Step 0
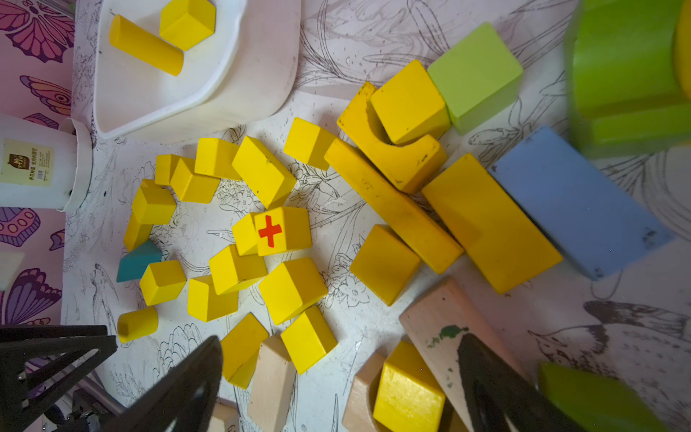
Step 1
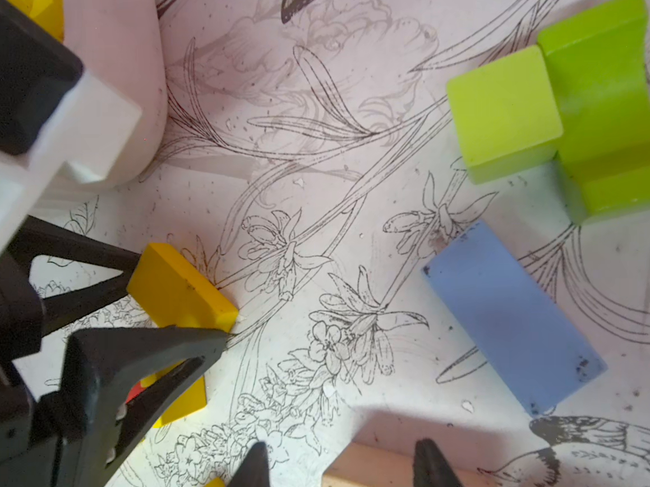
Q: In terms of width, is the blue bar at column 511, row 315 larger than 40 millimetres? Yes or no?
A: No.
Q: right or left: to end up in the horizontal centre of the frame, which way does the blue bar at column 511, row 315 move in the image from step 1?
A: left
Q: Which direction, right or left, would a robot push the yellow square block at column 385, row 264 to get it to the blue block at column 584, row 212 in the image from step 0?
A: right
